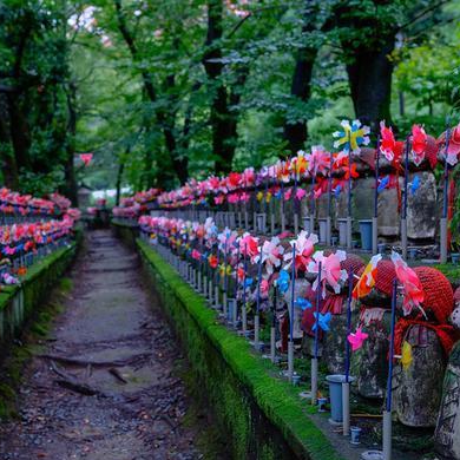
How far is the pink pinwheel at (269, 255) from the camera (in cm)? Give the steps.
Edges: (271, 237), (271, 273)
Physical span ≈ 22.3 cm
Apparent span = 273 - 237 = 36 px
Focal length ≈ 590 px
Distance from the camera = focal length · physical span / apparent span = 590 · 22.3 / 36 = 365.5 cm
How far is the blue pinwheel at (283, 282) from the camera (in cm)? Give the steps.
Edges: (284, 269), (281, 293)
Physical span ≈ 13.3 cm
Apparent span = √((284 - 281)² + (293 - 269)²) = 24 px
Distance from the camera = focal length · physical span / apparent span = 590 · 13.3 / 24 = 327.0 cm
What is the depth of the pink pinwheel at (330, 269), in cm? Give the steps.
Edges: (338, 250), (338, 293)
Physical span ≈ 20.2 cm
Apparent span = 293 - 250 = 43 px
Distance from the camera = focal length · physical span / apparent span = 590 · 20.2 / 43 = 277.2 cm
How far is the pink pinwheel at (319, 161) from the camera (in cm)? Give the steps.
Edges: (319, 145), (319, 173)
Physical span ≈ 20.3 cm
Apparent span = 173 - 145 = 28 px
Distance from the camera = focal length · physical span / apparent span = 590 · 20.3 / 28 = 427.8 cm
